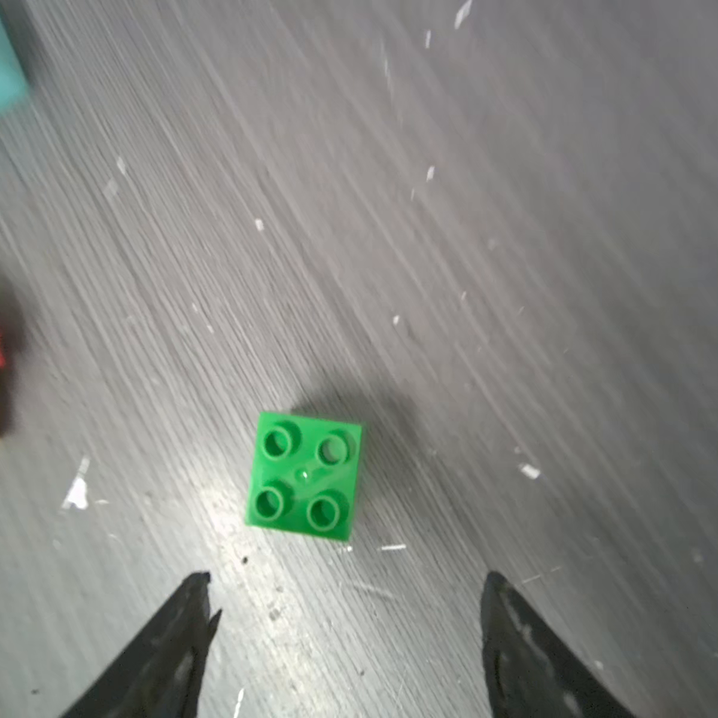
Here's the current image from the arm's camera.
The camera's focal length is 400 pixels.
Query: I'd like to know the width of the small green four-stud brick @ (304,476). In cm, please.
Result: About 3.1 centimeters.
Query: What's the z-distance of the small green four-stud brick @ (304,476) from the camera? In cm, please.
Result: Approximately 11.7 centimeters.
